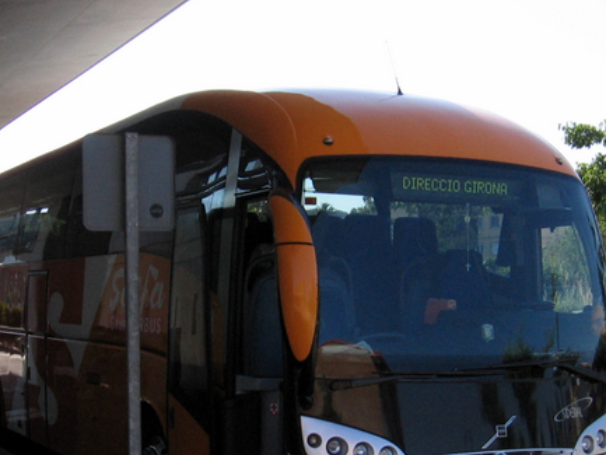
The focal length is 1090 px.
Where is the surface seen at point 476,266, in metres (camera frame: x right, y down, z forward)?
(1.11, 0.25, 7.08)

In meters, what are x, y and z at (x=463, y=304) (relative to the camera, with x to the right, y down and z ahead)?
(1.02, 0.49, 6.94)

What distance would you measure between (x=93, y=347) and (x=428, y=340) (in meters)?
4.23

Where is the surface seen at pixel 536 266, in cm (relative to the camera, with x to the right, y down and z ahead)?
(155, 26, 731)

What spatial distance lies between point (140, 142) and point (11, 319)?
641 cm

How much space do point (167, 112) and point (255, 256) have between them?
2503mm

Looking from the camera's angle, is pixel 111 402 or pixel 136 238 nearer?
pixel 136 238

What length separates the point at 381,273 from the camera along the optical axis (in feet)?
22.3

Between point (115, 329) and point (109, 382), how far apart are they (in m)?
0.50

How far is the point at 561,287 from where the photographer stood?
289 inches

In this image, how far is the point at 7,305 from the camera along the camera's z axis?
13183 millimetres

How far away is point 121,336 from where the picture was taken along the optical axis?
30.2 ft

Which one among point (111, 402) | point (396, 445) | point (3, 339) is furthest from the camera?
point (3, 339)

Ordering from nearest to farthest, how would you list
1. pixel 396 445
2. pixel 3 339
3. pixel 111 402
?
pixel 396 445 < pixel 111 402 < pixel 3 339

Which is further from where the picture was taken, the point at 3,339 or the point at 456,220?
the point at 3,339

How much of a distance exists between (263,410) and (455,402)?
1.19 meters

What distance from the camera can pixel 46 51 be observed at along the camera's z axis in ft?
61.2

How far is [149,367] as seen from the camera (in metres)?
8.58

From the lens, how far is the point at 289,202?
667 cm

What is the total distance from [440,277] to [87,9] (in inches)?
405

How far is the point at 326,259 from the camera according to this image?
6.69m

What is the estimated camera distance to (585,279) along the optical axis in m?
7.46

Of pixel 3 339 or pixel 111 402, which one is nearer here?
pixel 111 402
